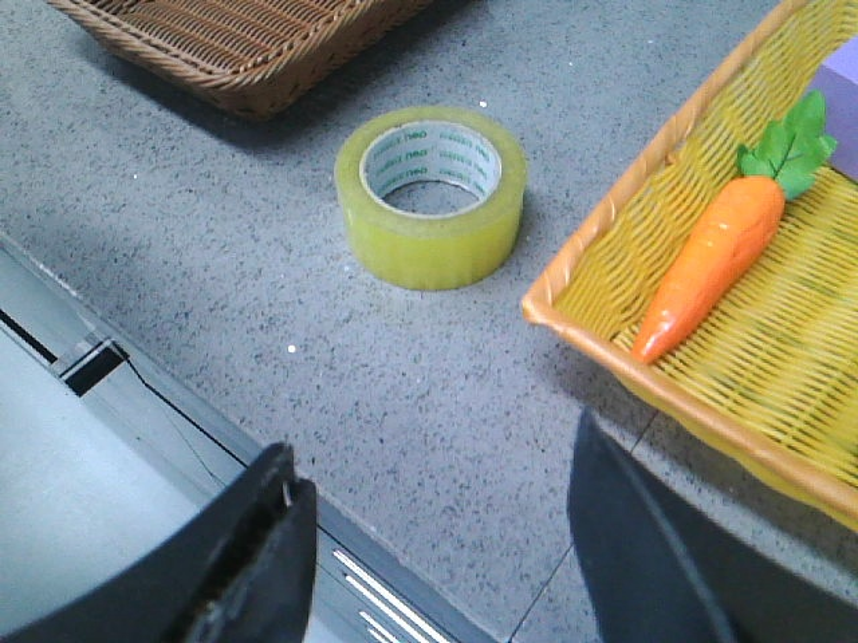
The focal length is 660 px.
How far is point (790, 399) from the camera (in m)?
0.335
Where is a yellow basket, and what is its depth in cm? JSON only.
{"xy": [760, 382], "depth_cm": 34.2}
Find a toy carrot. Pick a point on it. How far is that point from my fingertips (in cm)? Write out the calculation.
Where the fingertips would meet: at (441, 486), depth ≈ 11.7 cm
Toy carrot: at (738, 227), depth ≈ 35.8 cm
Forward = object depth − fingertip depth = 35.8 − 11.7 = 24.1 cm
Right of the fingertips ≈ 16.5 cm
Down from the fingertips ≈ -7.4 cm
Total distance = √(forward² + right² + down²) = √(24.1² + 16.5² + (-7.4)²) = 30.1 cm
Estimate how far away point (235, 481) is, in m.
0.097
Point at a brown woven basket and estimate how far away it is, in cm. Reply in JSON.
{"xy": [296, 39], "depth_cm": 42.4}
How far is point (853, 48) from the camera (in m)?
0.392
